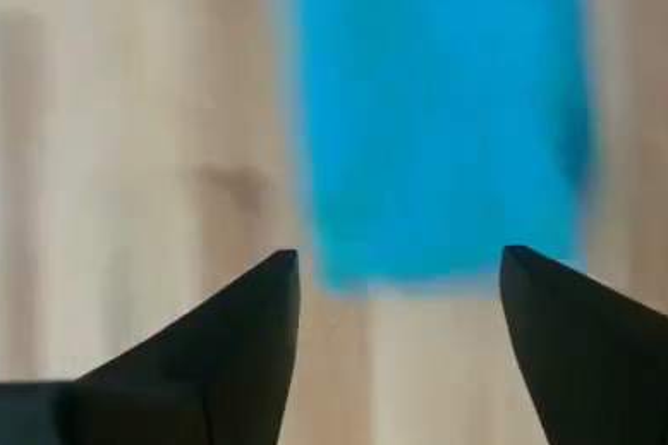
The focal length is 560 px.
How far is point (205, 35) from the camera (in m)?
0.221
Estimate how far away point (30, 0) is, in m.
0.257
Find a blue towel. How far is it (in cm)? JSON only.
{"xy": [440, 83], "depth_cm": 18.6}
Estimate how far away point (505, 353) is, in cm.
18.2
